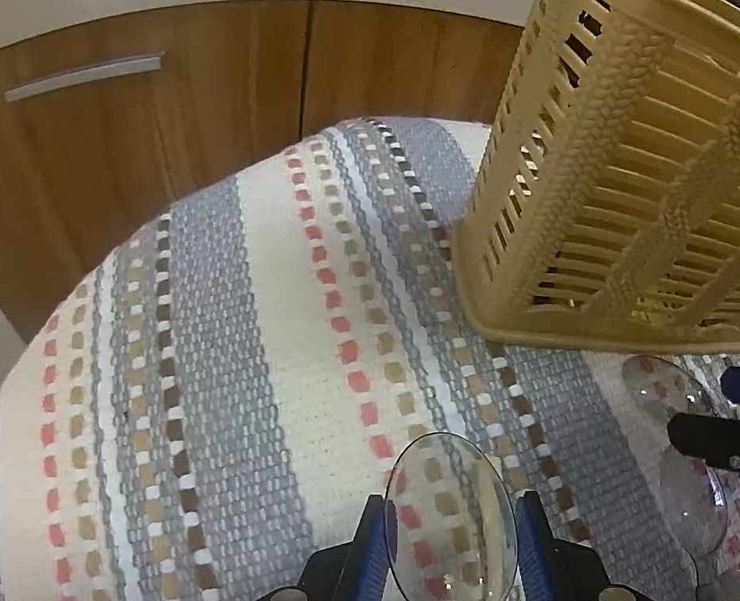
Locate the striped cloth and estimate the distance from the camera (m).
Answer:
(268,358), 0.179 m

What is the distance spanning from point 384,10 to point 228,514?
307mm

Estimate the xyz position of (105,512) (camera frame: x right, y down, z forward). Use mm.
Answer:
(-95, 66, 138)

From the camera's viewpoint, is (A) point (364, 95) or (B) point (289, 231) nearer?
(B) point (289, 231)

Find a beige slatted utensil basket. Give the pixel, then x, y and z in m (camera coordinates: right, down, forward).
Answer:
(678, 200), at (0.092, -0.035, 0.126)

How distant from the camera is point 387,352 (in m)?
0.183

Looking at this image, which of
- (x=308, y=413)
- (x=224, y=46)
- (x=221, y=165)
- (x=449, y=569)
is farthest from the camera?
(x=221, y=165)

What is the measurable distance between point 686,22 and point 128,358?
20.6 cm

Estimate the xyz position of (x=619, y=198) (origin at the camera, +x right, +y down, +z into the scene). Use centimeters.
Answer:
(7.2, -3.3, 13.0)

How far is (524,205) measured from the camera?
14.6 cm

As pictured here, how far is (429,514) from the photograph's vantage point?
0.146 metres

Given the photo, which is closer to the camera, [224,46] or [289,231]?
[289,231]

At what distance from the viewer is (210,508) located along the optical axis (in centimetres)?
14.3

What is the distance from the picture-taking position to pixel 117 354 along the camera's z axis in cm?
17.6

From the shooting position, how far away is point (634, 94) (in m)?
0.100

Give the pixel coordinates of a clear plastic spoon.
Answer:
(451, 539)

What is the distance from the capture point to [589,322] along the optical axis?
0.180 meters

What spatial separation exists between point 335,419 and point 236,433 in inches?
1.39

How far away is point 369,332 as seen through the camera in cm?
18.8

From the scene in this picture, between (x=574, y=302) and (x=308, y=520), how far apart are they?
12.5 centimetres
